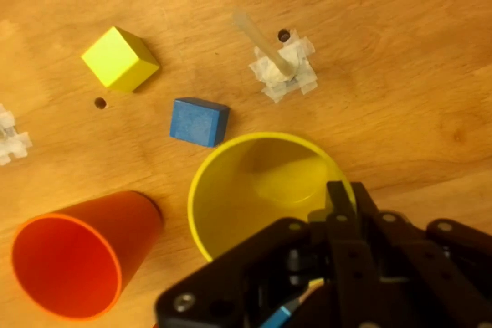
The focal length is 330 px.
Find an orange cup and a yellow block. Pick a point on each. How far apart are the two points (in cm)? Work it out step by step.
Orange cup: at (83, 245), depth ≈ 27.8 cm
Yellow block: at (119, 59), depth ≈ 23.6 cm
Difference in the image plane ≈ 15.0 cm
Depth difference = 27.8 - 23.6 = 4.2 cm
Total distance = √(difference in the image plane² + depth difference²) = √(15.0² + 4.2²) = 15.6 cm
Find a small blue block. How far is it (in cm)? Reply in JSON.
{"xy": [200, 115], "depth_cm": 24.0}
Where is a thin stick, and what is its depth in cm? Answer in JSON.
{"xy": [243, 21], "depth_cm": 16.0}
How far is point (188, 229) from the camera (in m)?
0.296
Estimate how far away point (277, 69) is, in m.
0.254
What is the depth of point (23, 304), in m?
0.335
